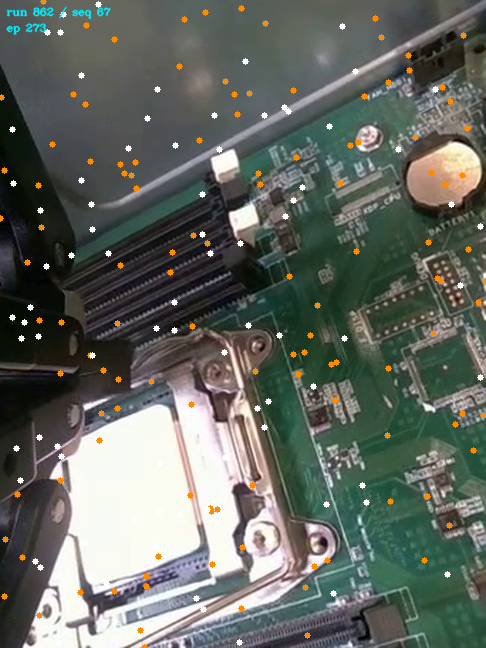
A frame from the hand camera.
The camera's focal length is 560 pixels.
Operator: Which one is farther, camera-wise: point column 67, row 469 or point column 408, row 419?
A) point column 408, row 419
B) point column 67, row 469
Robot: B
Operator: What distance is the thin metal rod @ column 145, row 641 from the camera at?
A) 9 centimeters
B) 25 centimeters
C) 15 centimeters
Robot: C
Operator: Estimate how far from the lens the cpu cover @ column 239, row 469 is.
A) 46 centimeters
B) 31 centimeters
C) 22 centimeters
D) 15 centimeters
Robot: D
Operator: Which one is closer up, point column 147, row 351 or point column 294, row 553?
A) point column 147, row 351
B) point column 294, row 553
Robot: B
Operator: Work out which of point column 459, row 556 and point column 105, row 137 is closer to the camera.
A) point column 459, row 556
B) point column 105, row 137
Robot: A
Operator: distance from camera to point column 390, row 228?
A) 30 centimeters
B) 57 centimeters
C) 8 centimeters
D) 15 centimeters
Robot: D
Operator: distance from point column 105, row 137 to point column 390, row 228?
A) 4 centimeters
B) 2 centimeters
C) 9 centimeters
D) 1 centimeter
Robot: C
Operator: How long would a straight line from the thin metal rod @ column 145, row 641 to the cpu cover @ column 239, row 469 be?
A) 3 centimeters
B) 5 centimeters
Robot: B
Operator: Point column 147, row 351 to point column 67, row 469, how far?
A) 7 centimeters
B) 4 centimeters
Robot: B
